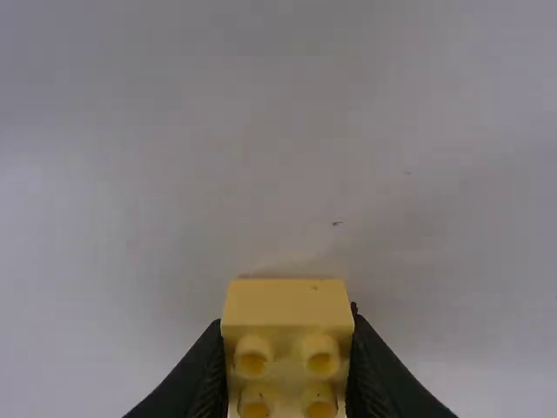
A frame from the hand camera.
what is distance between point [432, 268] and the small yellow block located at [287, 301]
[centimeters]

approx. 4.2 cm

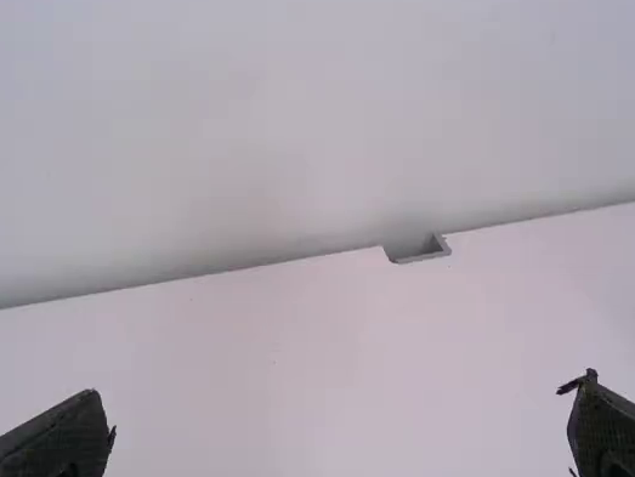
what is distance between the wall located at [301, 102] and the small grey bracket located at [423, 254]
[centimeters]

approx. 22.0 cm

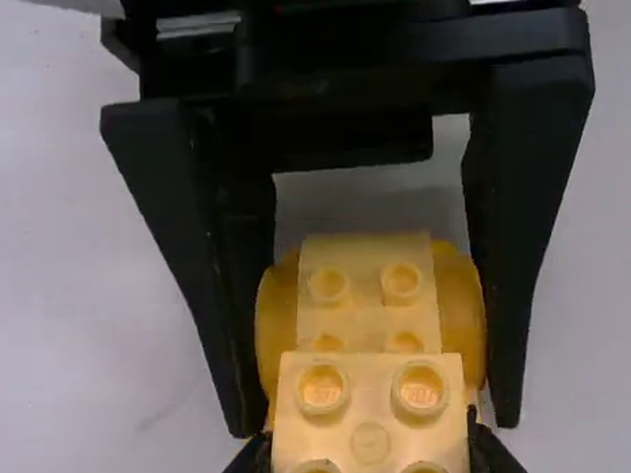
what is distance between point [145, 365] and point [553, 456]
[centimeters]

approx. 11.8 cm

